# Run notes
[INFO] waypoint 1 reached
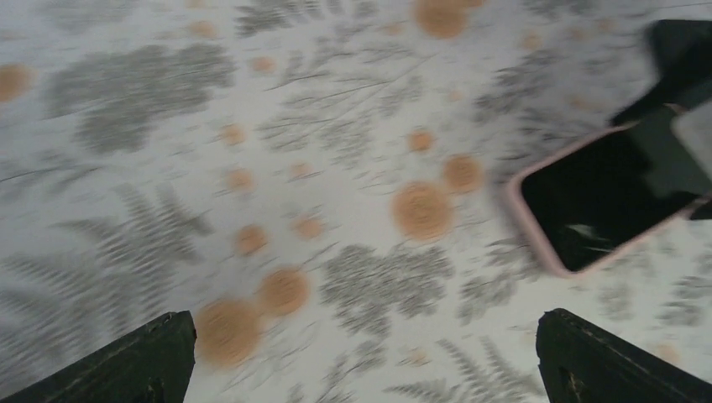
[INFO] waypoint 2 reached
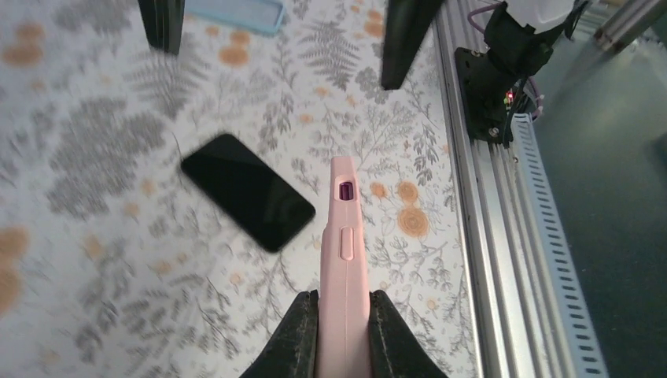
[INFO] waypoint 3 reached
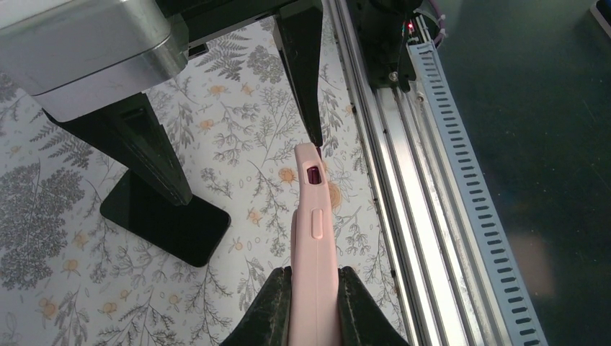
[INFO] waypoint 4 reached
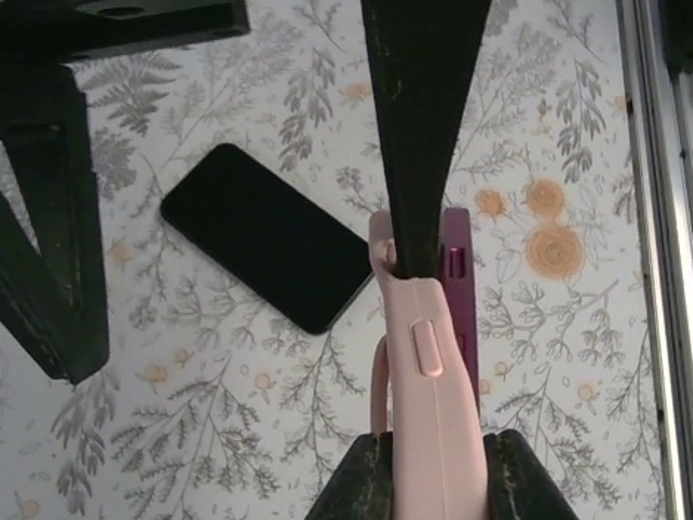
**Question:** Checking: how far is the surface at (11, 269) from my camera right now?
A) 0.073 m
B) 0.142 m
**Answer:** B)

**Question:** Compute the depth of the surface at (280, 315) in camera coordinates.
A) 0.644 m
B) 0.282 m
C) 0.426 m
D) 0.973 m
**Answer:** C)

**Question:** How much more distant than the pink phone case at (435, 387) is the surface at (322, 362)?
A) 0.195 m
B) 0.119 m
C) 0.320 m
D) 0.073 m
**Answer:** C)

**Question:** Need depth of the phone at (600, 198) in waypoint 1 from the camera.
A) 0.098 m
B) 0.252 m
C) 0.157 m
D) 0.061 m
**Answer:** B)

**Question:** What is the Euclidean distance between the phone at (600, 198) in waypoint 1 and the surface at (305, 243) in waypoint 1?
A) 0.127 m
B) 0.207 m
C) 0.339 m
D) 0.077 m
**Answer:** B)

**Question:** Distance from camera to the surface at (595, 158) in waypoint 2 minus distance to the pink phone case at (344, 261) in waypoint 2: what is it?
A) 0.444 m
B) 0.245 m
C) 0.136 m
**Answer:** A)

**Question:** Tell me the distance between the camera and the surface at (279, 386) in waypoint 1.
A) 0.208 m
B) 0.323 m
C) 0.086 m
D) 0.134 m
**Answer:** A)

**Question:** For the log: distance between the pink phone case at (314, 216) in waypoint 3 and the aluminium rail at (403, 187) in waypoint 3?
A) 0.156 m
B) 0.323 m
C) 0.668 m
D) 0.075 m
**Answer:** B)

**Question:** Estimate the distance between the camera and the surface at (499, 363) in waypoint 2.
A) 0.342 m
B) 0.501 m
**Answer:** A)

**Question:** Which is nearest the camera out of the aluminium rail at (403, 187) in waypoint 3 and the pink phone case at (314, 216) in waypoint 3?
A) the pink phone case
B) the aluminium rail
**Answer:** A)

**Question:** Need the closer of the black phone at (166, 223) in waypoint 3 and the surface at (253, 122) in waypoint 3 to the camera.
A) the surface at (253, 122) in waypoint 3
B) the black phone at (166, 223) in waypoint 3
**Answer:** B)

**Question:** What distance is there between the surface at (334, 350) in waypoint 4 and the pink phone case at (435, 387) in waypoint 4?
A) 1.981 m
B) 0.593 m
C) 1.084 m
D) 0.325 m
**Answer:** D)

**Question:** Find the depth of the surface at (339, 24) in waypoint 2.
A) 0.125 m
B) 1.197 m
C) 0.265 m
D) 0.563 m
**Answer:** D)

